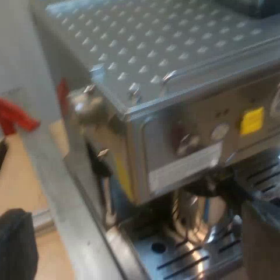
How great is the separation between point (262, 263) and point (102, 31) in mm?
270

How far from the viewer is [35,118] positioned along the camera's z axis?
665 mm

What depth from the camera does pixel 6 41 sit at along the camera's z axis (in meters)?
0.64

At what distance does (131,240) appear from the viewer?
0.46 metres

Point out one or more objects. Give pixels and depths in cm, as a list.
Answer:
- mug (196, 213): 42.5 cm

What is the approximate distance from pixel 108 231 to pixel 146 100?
0.29 m

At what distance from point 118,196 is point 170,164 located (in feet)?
0.61

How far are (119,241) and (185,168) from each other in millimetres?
217

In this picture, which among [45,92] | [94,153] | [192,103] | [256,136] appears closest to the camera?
[192,103]

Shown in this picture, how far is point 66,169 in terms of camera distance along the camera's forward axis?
57.3 centimetres

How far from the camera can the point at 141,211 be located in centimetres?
48.9

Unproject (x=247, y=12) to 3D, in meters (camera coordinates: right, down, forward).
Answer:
(0.094, -0.112, 0.320)

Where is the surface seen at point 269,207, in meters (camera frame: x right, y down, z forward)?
(0.039, 0.020, 0.108)

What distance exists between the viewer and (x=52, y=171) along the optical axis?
57.1 cm

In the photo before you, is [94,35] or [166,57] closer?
[166,57]

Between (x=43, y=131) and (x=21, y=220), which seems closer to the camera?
(x=21, y=220)

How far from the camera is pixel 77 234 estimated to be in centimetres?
47.9

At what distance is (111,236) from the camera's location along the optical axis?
18.62 inches
